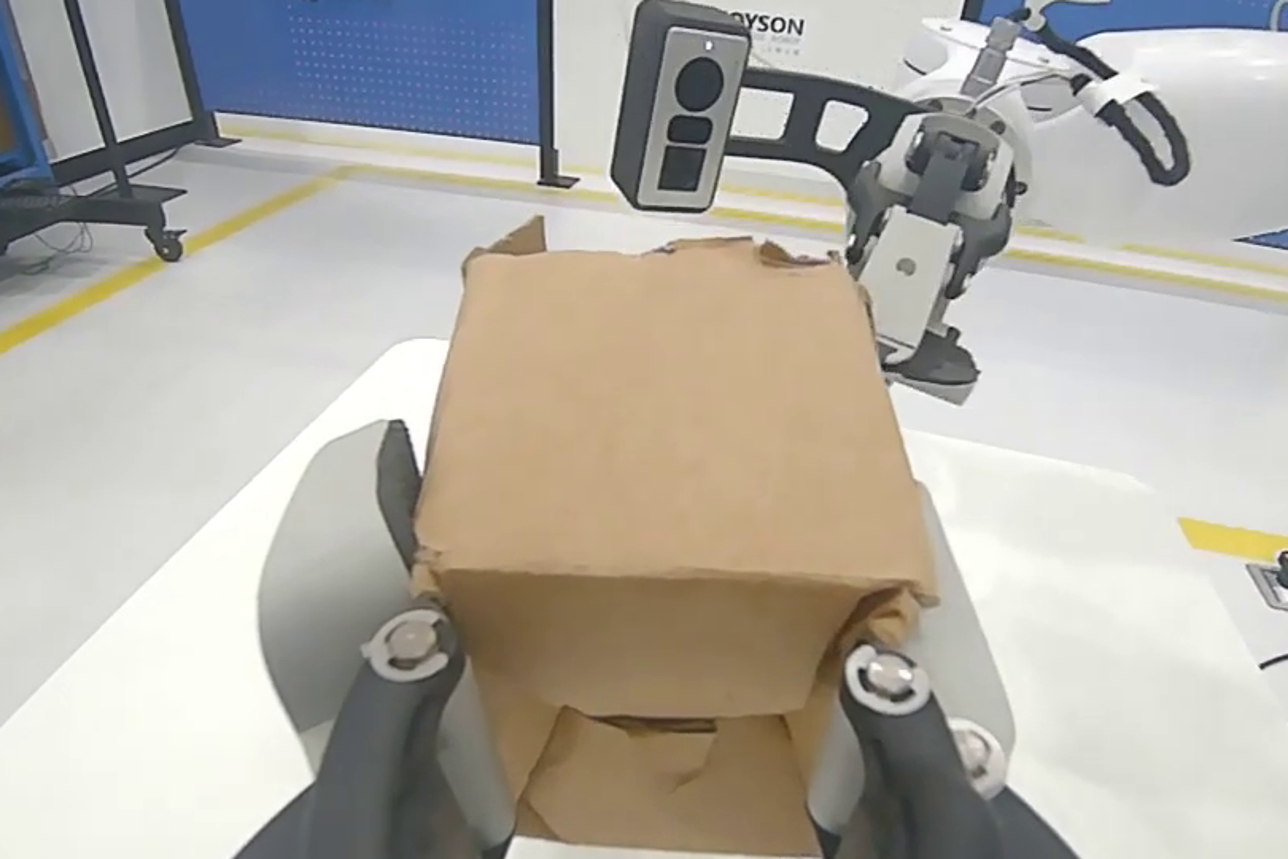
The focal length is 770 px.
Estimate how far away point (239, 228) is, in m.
2.363
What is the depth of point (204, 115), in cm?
300.6
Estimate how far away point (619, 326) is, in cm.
12.0
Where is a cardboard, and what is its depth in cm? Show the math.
Position in the image: (671, 505)
Edges: (417, 520), (931, 564)
Apparent span = √((931 − 417)² + (564 − 520)²) = 516 px
Real span ≈ 6.7 cm
Distance from the camera = focal length × real span ÷ apparent span = 770 × 6.7 ÷ 516 = 10.0 cm
